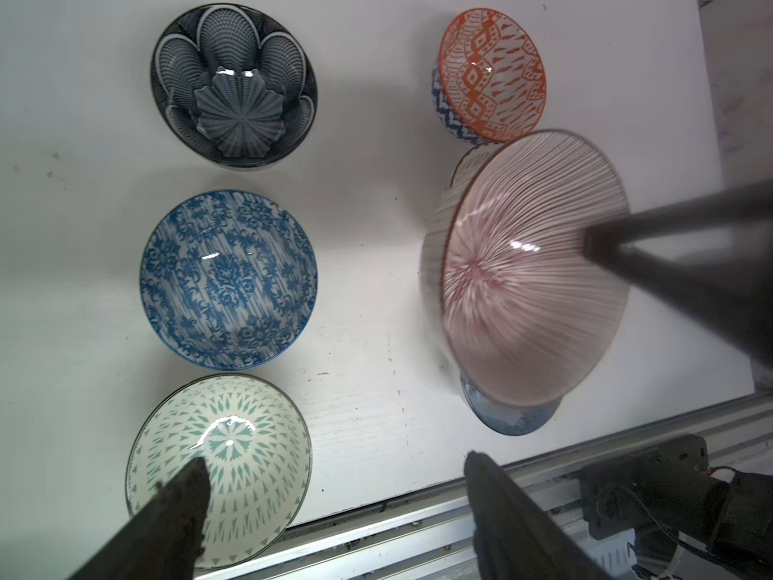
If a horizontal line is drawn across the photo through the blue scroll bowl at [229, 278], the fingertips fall below it.
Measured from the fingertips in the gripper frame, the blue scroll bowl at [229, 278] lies 9.4 centimetres to the left, 2.9 centimetres down and 18.1 centimetres forward.
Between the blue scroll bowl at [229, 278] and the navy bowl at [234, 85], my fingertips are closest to the blue scroll bowl.
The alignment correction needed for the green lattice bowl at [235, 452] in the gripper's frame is 8.8 centimetres to the left and 14.5 centimetres down.
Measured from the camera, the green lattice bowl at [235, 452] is 26.5 centimetres away.
